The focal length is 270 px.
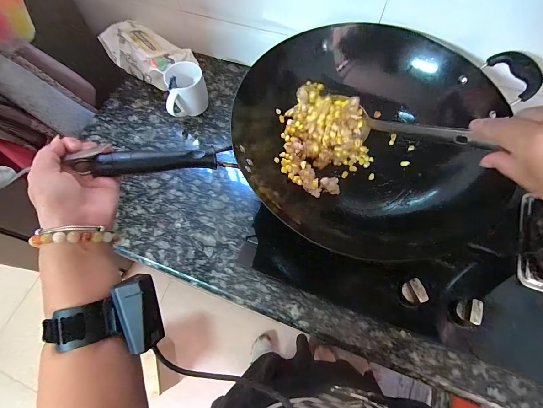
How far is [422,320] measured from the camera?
1.555 feet

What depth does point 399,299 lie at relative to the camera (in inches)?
19.36

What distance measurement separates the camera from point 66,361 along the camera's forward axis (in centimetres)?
24.5

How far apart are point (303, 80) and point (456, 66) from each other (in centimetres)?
25.7

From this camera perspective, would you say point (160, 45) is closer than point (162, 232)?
No

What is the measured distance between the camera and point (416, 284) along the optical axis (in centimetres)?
46.0

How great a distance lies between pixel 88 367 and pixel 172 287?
1.059 meters

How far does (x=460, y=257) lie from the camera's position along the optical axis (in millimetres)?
495

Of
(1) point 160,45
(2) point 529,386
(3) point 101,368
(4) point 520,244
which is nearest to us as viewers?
(3) point 101,368

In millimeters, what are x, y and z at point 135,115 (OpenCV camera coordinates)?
(-338, -222, 679)

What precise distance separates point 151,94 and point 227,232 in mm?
444

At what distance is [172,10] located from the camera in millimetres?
749

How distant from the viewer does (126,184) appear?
59.7 centimetres

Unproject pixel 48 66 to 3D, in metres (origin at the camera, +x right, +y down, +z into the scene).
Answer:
(-0.517, -0.319, 0.631)

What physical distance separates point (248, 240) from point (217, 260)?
7.1 centimetres

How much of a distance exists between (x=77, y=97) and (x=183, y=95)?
32.5cm

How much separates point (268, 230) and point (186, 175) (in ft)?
0.752

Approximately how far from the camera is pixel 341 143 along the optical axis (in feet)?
1.551

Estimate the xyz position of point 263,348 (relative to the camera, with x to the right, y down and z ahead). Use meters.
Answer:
(-0.031, 0.596, 1.125)

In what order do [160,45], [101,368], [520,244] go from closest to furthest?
1. [101,368]
2. [520,244]
3. [160,45]

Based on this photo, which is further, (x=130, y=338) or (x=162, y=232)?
(x=162, y=232)

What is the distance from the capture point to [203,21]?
0.766m

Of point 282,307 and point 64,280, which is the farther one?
point 282,307
